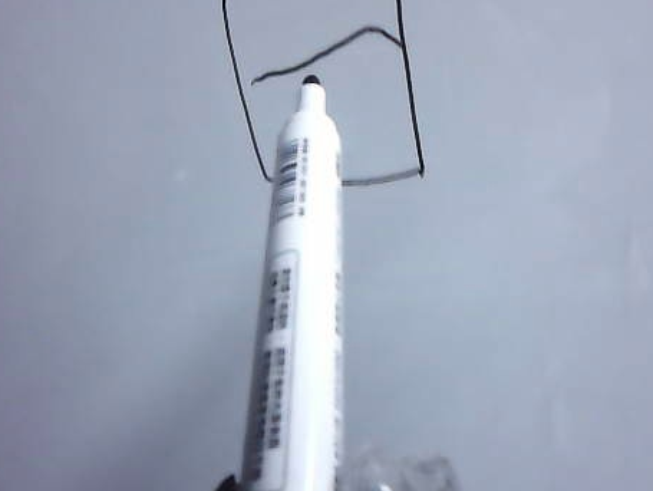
- What's the 3D distance the marker pen at column 296, row 340 to the whiteboard at column 62, row 251?
- I'd say 386 mm.
- depth of the whiteboard at column 62, row 251
- Depth: 449 mm.
- Which is nearest the camera out of the marker pen at column 296, row 340 and the surface at column 392, row 359?
- the marker pen at column 296, row 340
- If I'm looking through this camera, how far away is the surface at column 326, row 256?
- Approximately 119 mm.
- what is distance of the surface at column 112, row 481 to the camera
- It's about 546 mm away.
- Which object has the greater depth, the surface at column 310, row 351 or the surface at column 134, row 398?
- Farther: the surface at column 134, row 398
